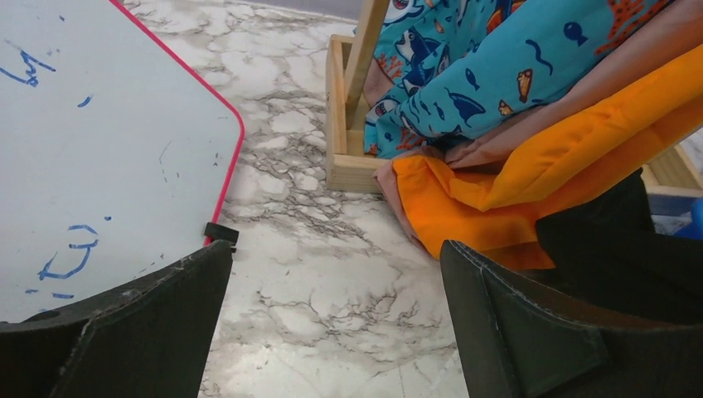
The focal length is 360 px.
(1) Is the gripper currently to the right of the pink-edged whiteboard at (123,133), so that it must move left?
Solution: yes
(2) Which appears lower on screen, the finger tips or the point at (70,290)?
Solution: the point at (70,290)
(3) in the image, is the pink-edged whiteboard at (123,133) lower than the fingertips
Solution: no
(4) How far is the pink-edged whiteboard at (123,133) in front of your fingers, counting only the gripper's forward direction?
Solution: ~15 cm
